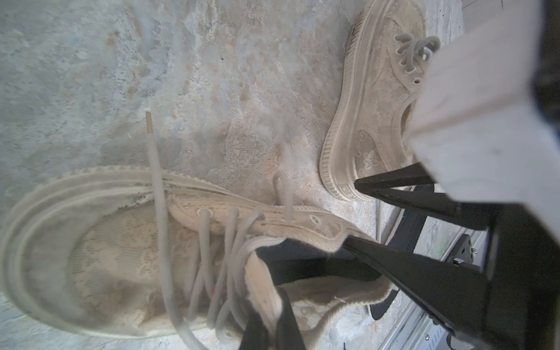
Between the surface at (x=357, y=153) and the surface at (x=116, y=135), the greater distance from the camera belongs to the surface at (x=357, y=153).
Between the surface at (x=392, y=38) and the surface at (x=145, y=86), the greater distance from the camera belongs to the surface at (x=392, y=38).
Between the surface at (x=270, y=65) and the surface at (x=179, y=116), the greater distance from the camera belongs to the surface at (x=270, y=65).
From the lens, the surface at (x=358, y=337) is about 266 millimetres away.
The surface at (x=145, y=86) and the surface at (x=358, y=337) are 358 millimetres apart.
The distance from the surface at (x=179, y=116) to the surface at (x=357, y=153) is 175 millimetres.
